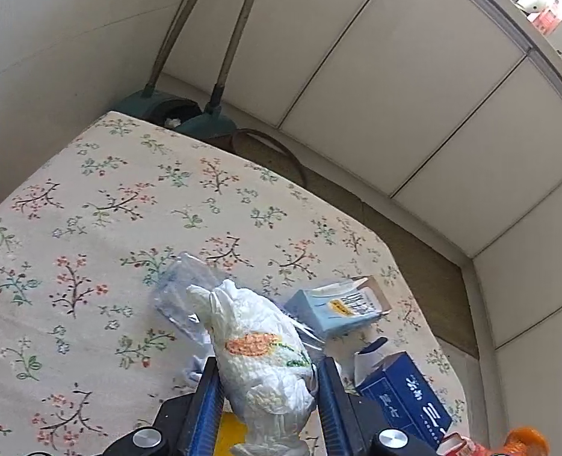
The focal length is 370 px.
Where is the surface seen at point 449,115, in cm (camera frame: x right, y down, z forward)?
(45.2, -31.8, 90.5)

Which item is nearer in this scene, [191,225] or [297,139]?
[191,225]

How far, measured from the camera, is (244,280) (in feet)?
1.190

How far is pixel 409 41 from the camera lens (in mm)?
801

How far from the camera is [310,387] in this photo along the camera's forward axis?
0.347 feet

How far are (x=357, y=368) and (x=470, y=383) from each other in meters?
0.773

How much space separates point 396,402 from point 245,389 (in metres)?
0.286

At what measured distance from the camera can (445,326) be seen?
0.992 meters

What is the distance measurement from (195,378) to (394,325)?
280mm

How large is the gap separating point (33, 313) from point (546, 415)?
1.000 meters

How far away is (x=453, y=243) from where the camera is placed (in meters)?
1.177

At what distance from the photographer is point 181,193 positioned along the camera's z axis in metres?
0.399

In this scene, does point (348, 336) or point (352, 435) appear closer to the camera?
point (352, 435)

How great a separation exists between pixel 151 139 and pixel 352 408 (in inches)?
16.67

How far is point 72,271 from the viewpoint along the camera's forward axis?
279mm

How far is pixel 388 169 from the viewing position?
1052mm

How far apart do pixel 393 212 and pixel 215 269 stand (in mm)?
917

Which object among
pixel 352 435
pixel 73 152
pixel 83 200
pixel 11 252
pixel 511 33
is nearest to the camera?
pixel 352 435

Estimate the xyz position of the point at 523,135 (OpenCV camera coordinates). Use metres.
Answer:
(0.693, -0.290, 0.883)

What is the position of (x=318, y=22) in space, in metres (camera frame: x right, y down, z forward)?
(0.091, -0.507, 0.808)

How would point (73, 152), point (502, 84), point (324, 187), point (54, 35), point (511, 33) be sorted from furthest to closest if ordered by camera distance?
1. point (324, 187)
2. point (502, 84)
3. point (511, 33)
4. point (54, 35)
5. point (73, 152)

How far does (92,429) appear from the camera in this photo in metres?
0.208

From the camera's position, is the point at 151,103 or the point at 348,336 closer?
the point at 348,336
